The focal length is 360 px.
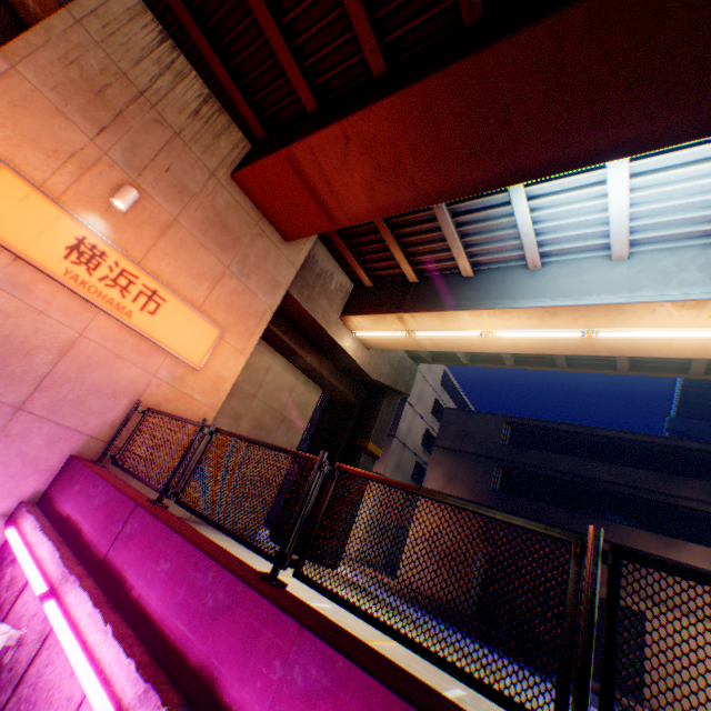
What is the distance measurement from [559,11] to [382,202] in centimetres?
389

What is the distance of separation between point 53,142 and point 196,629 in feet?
24.9

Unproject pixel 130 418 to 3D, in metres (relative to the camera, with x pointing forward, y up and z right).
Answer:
(6.89, -1.22, -4.36)

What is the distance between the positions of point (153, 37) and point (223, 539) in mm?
12022

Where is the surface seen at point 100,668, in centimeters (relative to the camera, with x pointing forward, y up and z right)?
(309, -271, -221)

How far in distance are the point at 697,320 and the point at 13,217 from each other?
1247cm

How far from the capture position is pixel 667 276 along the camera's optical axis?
733 cm

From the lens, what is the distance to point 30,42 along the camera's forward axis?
5730 millimetres

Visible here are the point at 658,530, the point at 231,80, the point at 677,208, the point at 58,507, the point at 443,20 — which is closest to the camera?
the point at 58,507

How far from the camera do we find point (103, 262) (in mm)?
6531

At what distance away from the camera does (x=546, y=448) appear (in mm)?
22484

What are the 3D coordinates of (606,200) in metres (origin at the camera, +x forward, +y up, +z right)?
(7.30, 3.18, 5.14)

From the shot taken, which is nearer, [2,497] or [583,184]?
[2,497]

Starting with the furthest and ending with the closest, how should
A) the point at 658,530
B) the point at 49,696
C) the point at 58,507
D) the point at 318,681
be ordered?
the point at 658,530 → the point at 58,507 → the point at 49,696 → the point at 318,681

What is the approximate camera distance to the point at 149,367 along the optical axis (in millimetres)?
7289

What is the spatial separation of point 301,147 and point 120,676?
8.04 m

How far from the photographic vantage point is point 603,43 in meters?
4.30

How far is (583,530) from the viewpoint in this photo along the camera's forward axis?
18453mm

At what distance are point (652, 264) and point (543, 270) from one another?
6.97 feet

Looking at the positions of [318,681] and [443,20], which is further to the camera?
[443,20]

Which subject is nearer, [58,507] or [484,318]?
[58,507]

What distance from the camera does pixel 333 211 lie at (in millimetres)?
8289

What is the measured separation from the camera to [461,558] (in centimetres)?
2062
